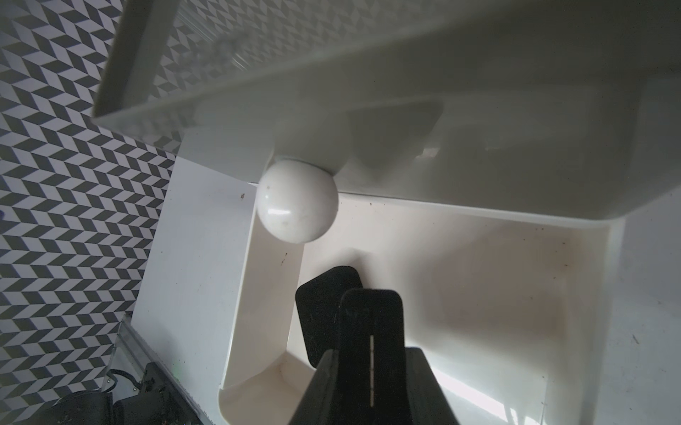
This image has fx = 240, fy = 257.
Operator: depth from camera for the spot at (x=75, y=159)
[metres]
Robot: Estimated at 0.474 metres.
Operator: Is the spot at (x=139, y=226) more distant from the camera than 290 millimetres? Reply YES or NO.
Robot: YES
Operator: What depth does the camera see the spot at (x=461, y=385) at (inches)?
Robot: 5.7 inches, roughly.
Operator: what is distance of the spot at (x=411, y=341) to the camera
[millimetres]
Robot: Its depth is about 160 millimetres.
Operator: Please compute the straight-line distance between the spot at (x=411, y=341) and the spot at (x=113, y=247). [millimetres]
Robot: Close to 701 millimetres.
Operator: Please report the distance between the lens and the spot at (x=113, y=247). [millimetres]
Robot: Roughly 536 millimetres from the viewpoint.
